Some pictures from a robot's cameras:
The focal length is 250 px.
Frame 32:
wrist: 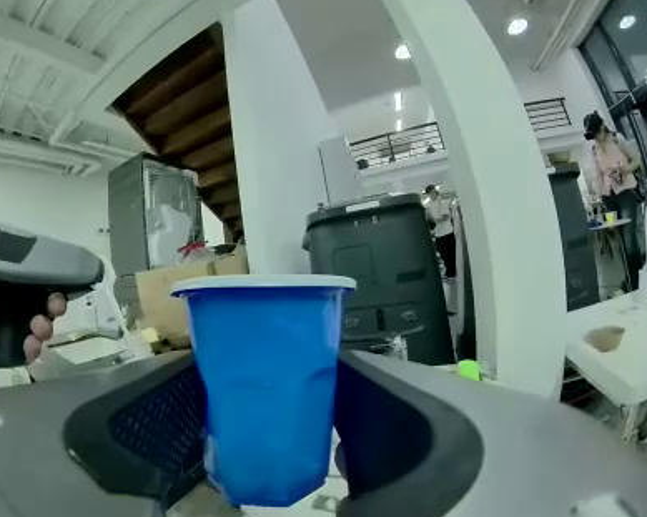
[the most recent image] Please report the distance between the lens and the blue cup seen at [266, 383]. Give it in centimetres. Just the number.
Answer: 8
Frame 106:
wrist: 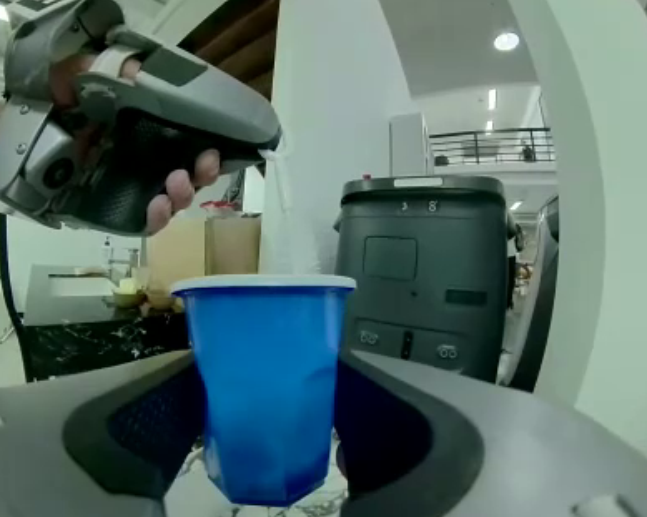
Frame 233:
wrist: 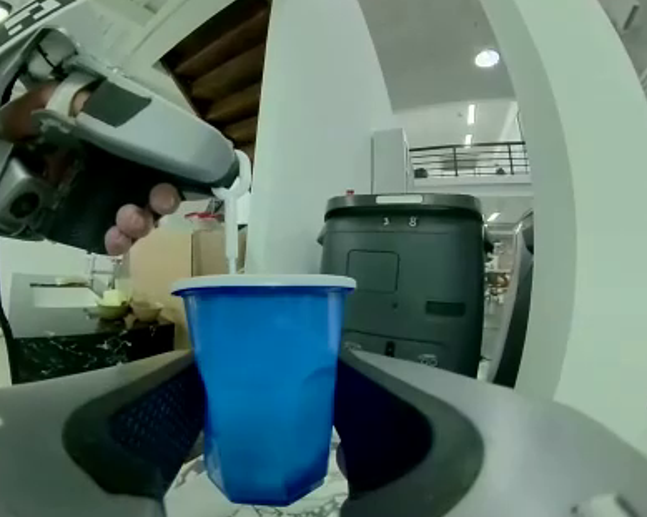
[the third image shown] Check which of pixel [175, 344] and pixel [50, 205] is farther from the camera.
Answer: pixel [175, 344]
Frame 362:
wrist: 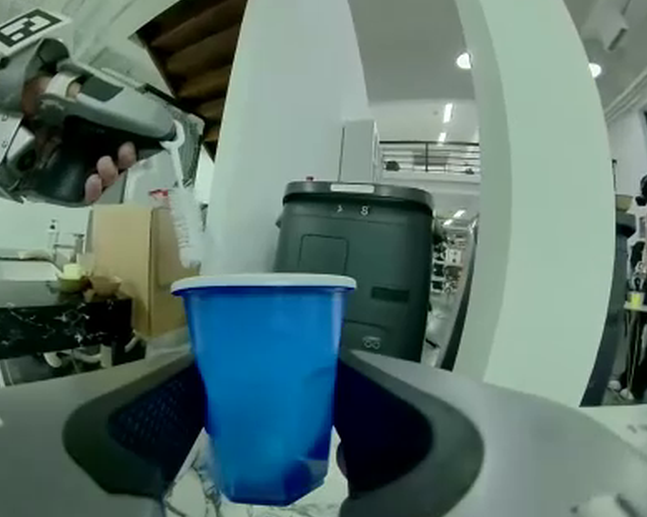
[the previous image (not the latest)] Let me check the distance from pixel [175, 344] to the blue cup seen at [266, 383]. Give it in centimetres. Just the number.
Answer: 91
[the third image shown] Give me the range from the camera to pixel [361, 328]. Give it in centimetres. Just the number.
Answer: 82
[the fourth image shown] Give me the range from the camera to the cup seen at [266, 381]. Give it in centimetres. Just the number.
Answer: 7
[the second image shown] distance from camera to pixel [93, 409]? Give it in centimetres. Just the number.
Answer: 4
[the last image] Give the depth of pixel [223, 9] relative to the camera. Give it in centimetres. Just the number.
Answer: 115
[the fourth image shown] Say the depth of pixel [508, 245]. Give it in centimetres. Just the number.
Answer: 40
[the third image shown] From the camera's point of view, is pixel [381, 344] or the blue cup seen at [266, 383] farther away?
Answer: pixel [381, 344]
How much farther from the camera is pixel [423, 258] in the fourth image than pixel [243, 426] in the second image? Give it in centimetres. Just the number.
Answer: 73
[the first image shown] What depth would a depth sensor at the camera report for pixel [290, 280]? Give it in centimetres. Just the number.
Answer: 7
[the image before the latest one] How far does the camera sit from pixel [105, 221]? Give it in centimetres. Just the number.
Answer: 11
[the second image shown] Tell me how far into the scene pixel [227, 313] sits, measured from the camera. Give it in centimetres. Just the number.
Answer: 7
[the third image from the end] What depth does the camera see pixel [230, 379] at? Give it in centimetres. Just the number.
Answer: 7
